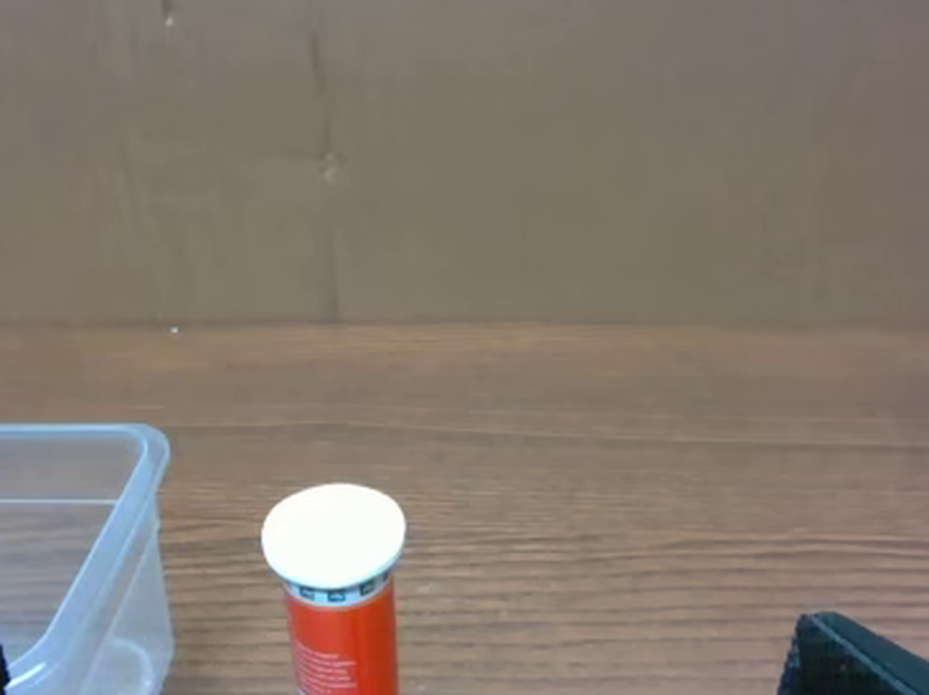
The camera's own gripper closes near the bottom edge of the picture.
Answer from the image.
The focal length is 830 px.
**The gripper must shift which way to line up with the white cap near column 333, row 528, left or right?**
left

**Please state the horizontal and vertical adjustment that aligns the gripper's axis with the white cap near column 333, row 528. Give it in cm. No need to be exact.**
left by 1 cm, then down by 5 cm

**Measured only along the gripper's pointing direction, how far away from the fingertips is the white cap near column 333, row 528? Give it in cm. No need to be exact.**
9 cm

